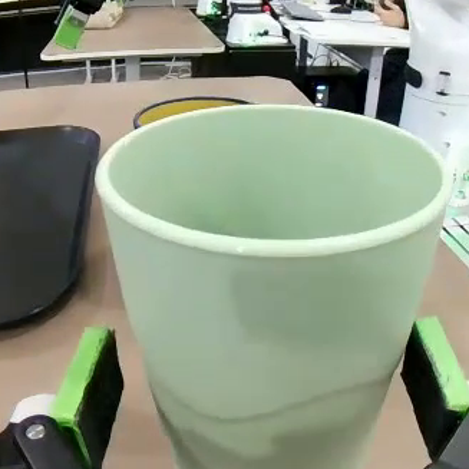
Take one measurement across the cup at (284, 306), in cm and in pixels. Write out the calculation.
Physical size ≈ 6.2 cm
Edge pixels: (128, 315), (420, 299)
Size in pixels = √((420 - 128)² + (315 - 299)²) = 292 px
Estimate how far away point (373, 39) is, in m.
1.875
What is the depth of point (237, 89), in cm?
77.8
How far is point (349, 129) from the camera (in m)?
0.132
